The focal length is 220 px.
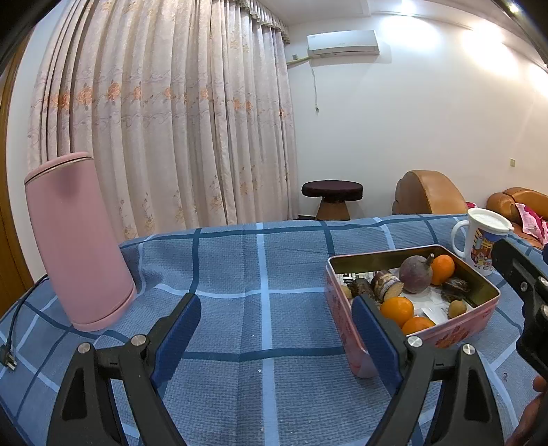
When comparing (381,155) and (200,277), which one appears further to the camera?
(381,155)

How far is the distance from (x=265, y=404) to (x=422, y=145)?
259.7cm

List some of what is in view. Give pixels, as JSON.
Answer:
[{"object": "tall pink canister", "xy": [76, 241]}, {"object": "black power plug", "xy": [8, 360]}]

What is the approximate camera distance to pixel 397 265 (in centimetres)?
27.8

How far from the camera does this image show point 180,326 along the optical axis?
0.083m

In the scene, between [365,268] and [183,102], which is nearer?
[365,268]

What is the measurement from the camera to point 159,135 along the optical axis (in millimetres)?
987

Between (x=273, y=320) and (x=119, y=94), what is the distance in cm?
112.8

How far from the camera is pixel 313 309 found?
239 millimetres

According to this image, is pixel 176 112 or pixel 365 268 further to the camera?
pixel 176 112

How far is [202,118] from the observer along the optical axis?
117.3cm

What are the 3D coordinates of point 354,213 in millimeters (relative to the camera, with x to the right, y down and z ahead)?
(991, -120, 2514)

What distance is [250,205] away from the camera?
1813mm

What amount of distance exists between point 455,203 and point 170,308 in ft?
4.523

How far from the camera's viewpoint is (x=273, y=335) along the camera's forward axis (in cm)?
20.0

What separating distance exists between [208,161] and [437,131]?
234.3 cm

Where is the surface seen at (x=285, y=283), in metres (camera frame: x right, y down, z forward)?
(0.016, 0.084, 0.293)

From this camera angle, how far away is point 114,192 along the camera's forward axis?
2.586 feet
